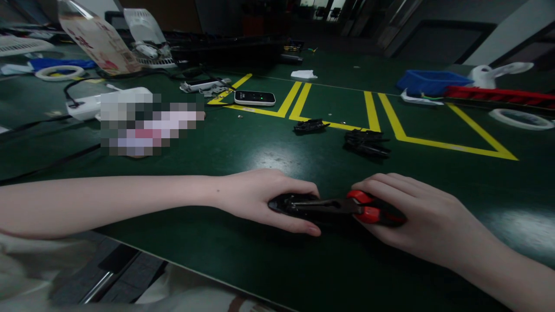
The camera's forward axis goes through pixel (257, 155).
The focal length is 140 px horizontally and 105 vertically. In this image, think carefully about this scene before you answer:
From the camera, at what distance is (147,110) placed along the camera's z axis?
1.149ft

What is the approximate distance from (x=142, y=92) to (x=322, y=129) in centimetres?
44.0

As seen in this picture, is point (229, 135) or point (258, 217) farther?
point (229, 135)

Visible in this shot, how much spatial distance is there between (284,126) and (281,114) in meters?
0.056

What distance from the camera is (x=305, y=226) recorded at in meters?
0.126

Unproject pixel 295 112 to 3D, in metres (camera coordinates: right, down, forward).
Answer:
(0.090, -0.135, 0.328)

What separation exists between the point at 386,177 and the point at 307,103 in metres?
0.300

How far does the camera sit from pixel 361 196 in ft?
0.470

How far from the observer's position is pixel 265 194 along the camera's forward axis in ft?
0.447

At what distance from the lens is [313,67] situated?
56.0cm

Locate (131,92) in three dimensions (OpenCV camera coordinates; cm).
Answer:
(-30.0, -19.9, 33.0)

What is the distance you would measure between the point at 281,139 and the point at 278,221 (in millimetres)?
183

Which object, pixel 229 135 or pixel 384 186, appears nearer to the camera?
pixel 384 186

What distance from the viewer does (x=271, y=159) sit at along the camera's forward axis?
0.747 feet

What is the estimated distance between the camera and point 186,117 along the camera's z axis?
0.286 meters

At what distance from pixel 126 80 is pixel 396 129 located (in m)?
0.740

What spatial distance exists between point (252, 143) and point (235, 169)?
0.238 ft

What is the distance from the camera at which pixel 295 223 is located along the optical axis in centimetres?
12.6

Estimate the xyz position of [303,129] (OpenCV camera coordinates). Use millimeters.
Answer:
(90, -69, 274)

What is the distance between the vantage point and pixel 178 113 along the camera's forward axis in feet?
0.928
